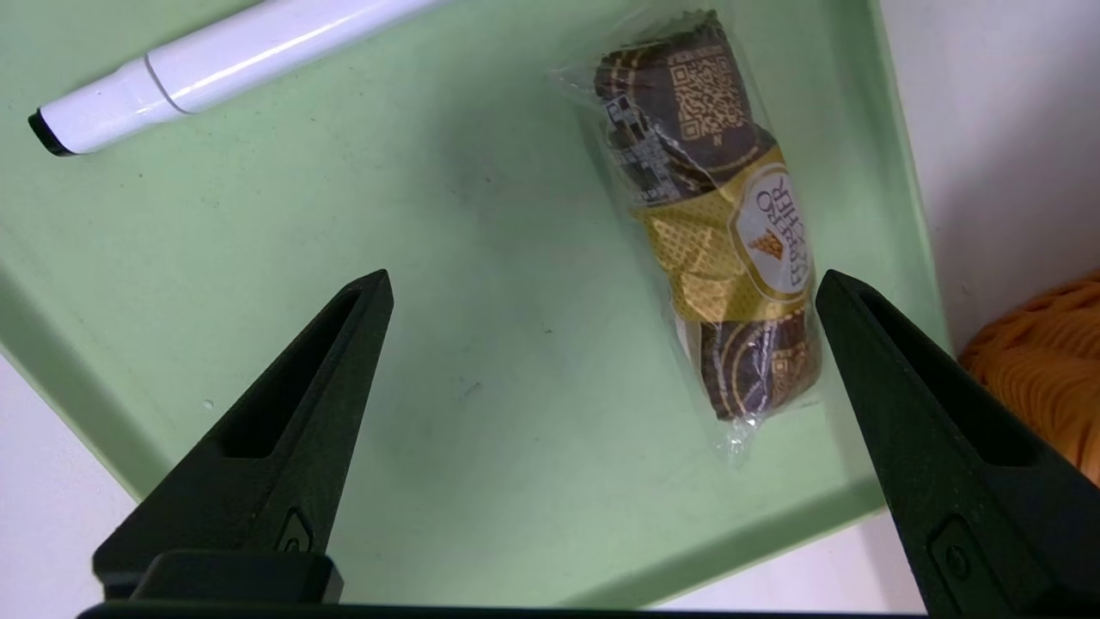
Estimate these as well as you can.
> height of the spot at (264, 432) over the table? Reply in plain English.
It's 10.1 centimeters up.
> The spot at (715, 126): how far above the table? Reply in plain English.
It's 3.4 centimeters up.
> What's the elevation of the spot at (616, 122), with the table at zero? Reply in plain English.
It's 2.9 centimeters up.
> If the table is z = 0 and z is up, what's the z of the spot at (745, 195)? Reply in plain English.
It's 3.7 centimeters up.
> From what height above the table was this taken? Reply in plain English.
It's 17.5 centimeters up.
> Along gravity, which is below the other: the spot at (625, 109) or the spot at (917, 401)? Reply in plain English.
The spot at (625, 109) is lower.
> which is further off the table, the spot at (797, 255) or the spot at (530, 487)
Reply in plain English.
It's the spot at (797, 255).
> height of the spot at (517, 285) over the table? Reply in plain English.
It's 0.0 centimeters up.
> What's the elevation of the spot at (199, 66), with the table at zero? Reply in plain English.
It's 1.7 centimeters up.
